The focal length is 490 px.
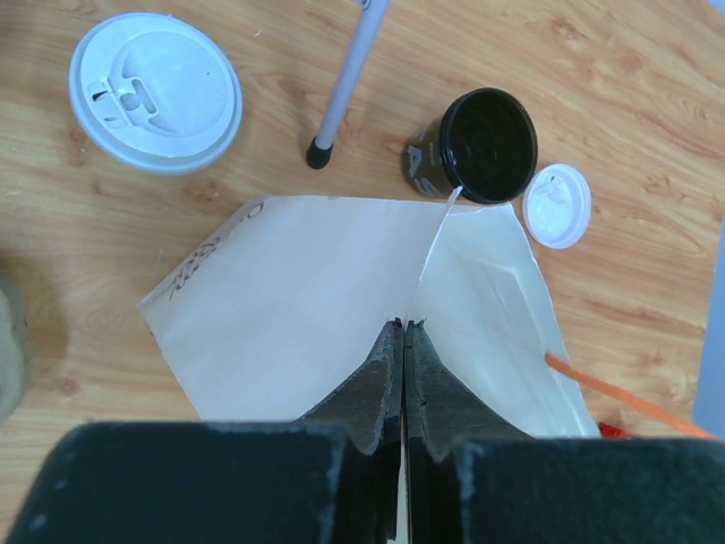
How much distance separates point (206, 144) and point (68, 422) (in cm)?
22.7

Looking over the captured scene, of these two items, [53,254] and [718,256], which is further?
[718,256]

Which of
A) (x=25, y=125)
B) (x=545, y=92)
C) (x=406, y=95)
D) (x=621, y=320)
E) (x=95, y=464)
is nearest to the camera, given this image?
(x=95, y=464)

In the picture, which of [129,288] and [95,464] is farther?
[129,288]

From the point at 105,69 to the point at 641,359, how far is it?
0.643 m

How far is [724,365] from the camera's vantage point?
677 millimetres

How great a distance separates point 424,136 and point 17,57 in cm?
28.7

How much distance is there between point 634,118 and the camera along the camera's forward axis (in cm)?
58.5

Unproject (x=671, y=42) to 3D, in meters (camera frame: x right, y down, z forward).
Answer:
(0.408, -0.304, 0.608)

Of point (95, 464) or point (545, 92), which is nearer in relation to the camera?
point (95, 464)

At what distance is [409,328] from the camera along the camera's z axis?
137 millimetres

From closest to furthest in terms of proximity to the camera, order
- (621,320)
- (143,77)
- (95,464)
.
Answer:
(95,464) < (143,77) < (621,320)

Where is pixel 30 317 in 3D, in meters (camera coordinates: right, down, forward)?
(-0.226, 0.031, 0.354)

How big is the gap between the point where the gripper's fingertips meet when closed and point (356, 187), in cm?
31.0

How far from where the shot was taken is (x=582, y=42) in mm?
546

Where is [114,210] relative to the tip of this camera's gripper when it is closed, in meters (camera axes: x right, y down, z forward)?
(-0.191, -0.064, 0.223)

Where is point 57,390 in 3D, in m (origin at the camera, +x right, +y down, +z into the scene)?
(-0.213, 0.083, 0.362)

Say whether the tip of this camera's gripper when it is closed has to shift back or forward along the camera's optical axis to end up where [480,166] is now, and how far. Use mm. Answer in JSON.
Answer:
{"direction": "forward", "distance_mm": 240}

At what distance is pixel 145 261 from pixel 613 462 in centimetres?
39.2

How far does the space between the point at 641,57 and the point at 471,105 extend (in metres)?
0.369

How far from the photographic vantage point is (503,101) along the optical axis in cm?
38.3

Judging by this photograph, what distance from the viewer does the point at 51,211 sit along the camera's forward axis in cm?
35.7

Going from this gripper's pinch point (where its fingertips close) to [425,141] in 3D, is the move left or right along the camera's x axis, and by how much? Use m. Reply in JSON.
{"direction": "right", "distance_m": 0.039}

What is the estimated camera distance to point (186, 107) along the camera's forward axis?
292 millimetres

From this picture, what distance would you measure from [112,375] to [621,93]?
0.615 metres

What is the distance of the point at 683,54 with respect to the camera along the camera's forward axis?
2.033ft

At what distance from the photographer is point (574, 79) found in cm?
54.3
